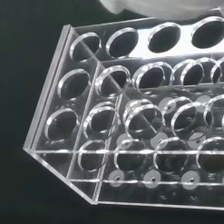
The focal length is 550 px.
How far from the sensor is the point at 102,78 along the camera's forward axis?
30.2 centimetres

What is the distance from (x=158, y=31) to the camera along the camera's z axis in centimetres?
29.1

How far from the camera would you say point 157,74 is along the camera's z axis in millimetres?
319

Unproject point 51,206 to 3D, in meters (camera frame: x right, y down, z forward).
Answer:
(-0.038, 0.060, 0.348)

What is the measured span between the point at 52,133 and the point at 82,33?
0.207 feet

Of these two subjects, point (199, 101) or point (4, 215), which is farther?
point (4, 215)

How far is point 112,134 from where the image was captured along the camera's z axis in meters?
0.31

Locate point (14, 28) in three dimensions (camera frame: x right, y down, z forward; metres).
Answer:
(-0.081, -0.069, 0.459)

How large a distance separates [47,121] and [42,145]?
13 mm

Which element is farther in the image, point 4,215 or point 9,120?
point 9,120

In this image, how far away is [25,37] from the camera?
0.45 meters

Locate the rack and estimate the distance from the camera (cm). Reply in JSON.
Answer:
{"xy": [219, 146], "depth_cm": 30.0}

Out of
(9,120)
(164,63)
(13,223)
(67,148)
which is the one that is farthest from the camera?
(9,120)

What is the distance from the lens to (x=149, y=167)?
31.8cm

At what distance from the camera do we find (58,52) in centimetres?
30.2

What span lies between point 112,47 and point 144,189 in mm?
84

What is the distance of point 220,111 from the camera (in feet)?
1.00
